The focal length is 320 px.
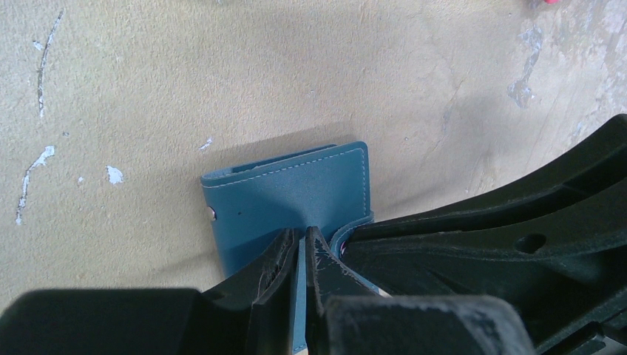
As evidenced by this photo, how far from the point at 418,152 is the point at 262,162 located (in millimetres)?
105

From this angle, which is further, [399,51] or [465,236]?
[399,51]

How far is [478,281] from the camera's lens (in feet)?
0.41

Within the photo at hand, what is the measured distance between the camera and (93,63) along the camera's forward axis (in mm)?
112

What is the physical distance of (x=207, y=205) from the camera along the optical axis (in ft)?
0.43

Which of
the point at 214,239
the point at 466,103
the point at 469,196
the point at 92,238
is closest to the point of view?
the point at 92,238

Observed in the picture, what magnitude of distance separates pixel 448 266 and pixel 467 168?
12.7 centimetres

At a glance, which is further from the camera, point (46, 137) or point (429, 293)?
point (429, 293)

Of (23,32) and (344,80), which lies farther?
(344,80)

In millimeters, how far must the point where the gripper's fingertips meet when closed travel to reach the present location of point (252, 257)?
25

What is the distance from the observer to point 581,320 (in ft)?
0.33

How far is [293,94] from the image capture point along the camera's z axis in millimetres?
152

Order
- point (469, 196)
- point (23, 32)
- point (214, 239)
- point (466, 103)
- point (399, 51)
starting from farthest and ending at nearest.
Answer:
1. point (469, 196)
2. point (466, 103)
3. point (399, 51)
4. point (214, 239)
5. point (23, 32)

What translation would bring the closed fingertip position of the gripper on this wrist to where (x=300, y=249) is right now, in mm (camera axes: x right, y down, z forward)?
(-1, 7, 2)

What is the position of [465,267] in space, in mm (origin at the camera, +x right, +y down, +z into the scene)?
(57, 34, 123)

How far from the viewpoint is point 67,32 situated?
0.11 m

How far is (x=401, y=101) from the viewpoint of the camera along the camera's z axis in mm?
185

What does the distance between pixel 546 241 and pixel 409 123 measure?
0.11 meters

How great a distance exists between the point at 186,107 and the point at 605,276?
0.517 feet

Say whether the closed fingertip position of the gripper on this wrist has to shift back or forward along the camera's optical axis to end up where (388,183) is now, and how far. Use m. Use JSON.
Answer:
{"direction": "forward", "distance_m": 0.048}

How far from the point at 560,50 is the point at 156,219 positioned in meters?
0.32

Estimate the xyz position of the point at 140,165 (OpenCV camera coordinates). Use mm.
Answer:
(-72, -6, 127)

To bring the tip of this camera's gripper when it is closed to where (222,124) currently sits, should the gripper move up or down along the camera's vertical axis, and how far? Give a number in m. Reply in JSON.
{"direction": "up", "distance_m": 0.049}

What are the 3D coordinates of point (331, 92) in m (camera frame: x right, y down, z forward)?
(0.007, -0.045, 0.161)

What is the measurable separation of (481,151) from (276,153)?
0.16 m

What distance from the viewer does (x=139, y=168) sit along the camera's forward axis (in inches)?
5.00

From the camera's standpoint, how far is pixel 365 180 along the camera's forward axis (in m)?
0.16
